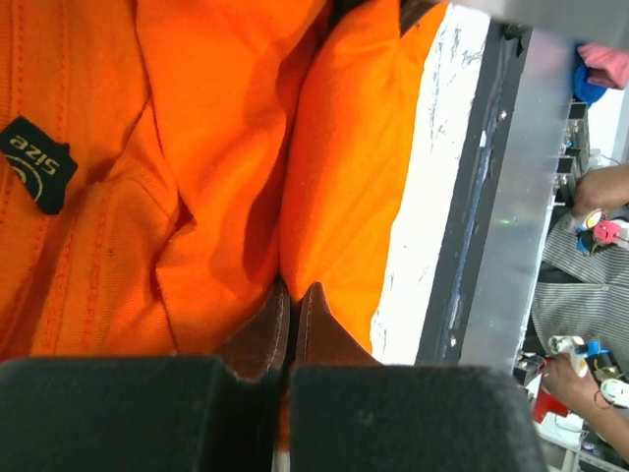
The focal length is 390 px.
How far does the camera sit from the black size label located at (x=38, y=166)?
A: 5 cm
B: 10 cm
B
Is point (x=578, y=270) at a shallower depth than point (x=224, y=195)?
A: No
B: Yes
A
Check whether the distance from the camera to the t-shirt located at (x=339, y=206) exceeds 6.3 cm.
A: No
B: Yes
B
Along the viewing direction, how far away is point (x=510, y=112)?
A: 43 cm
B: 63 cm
A
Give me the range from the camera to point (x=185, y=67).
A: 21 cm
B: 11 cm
B
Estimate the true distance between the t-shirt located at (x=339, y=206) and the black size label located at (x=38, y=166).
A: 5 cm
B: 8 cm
B
